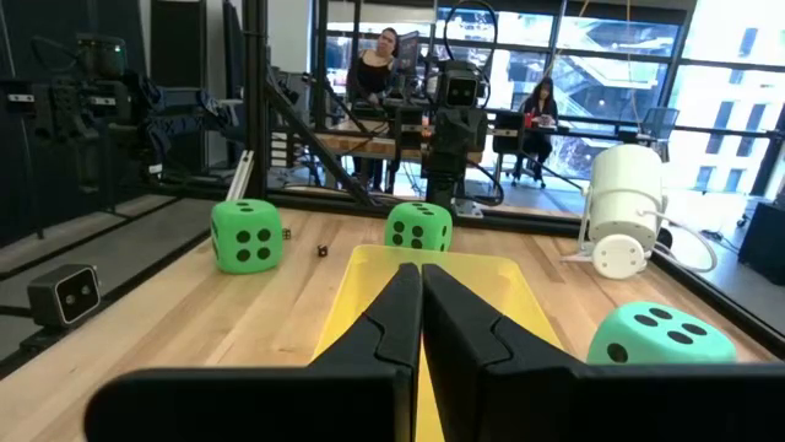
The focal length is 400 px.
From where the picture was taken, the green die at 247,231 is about fifty centimetres away.
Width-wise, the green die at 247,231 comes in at nine centimetres.
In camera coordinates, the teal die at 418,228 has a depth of fifty-three centimetres.
